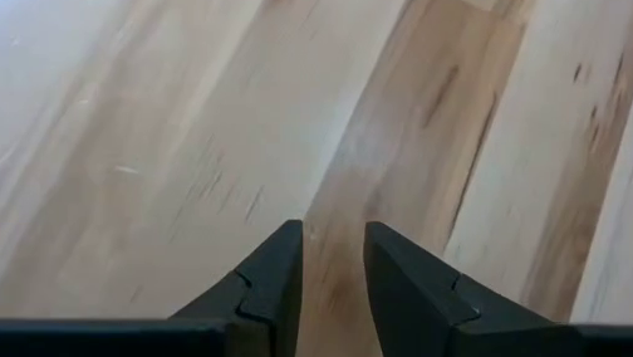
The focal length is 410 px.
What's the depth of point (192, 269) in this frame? ~4.6 inches
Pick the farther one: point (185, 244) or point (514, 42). Point (514, 42)
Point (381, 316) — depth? ~3.7 inches
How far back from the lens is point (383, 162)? ~5.0 inches
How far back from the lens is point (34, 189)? ~4.5 inches
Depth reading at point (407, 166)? ~5.1 inches
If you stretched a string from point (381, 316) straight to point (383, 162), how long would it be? ~2.0 inches
